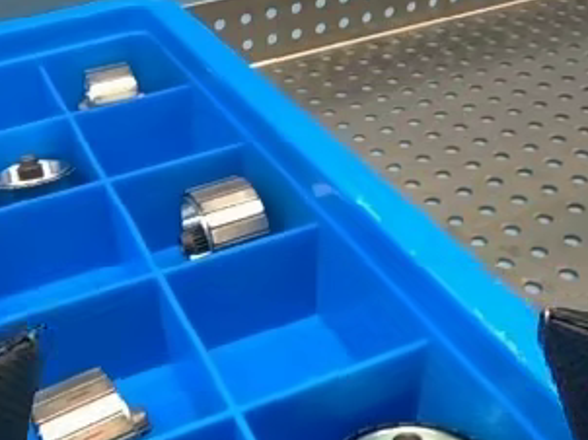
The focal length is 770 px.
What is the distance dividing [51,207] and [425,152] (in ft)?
0.52

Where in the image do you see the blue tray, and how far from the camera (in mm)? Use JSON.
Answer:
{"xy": [234, 168], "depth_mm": 268}

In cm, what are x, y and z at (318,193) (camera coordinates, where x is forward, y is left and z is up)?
(23.1, -0.7, 0.8)

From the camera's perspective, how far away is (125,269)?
25.0cm

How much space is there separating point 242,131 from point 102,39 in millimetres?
98

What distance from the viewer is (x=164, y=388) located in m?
0.22

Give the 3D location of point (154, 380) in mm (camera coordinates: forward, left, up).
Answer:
(220, 41, -47)

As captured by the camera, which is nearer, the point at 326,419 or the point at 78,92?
the point at 326,419

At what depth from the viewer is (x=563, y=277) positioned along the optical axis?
0.881 feet

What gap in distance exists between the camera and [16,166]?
0.871 ft

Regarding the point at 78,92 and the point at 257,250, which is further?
the point at 78,92

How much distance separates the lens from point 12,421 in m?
0.09

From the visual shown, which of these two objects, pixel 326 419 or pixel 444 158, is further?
pixel 444 158

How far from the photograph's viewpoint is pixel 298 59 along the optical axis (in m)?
0.41

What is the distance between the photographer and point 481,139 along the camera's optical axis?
344mm

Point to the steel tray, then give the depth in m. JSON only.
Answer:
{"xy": [565, 141], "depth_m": 0.347}

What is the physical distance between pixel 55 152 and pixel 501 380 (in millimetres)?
180

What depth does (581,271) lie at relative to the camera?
0.895ft
